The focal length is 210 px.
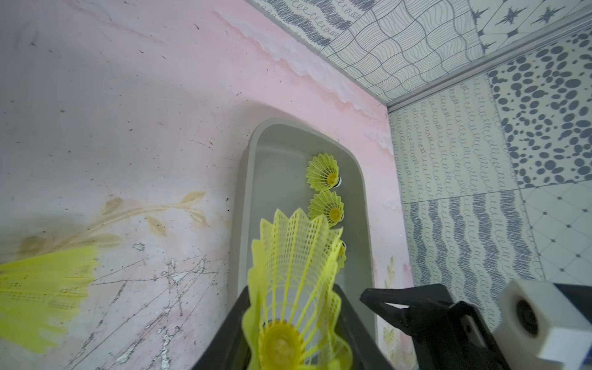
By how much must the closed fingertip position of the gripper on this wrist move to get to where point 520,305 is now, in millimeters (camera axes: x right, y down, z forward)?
(156, 30, 46)

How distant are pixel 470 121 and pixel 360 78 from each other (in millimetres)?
346

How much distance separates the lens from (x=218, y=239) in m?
0.260

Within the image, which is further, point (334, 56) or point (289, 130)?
point (334, 56)

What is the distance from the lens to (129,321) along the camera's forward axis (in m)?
0.193

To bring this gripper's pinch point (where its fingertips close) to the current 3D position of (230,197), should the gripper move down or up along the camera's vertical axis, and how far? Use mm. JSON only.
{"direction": "up", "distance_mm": 29}

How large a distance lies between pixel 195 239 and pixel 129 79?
0.182m

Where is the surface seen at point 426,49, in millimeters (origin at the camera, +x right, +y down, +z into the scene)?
(356, -322, 546)

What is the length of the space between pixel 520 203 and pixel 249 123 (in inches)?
26.76

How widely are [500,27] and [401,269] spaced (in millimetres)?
610

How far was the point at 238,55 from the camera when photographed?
33.6 centimetres

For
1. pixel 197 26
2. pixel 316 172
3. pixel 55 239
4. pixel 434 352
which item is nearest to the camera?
pixel 55 239

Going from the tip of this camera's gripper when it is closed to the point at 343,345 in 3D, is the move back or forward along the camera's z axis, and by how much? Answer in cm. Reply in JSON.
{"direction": "back", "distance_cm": 2.7}

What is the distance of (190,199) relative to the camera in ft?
0.812

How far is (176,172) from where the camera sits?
24.4cm

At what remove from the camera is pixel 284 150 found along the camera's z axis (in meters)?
0.351

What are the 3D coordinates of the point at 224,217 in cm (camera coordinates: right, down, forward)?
(-8.7, 4.5, 27.0)

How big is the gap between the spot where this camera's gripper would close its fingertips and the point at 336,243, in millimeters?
31

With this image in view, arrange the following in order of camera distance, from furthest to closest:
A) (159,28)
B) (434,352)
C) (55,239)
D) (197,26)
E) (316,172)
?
(316,172) → (197,26) → (159,28) → (434,352) → (55,239)

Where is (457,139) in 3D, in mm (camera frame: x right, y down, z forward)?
(505, -114, 630)

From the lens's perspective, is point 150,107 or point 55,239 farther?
point 150,107

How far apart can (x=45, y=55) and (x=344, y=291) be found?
1.586 ft

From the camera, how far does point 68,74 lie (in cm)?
19.7

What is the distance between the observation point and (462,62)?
1.972 ft

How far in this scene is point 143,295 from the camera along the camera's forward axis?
0.204m

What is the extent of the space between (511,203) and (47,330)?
0.840m

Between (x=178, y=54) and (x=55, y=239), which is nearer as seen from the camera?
(x=55, y=239)
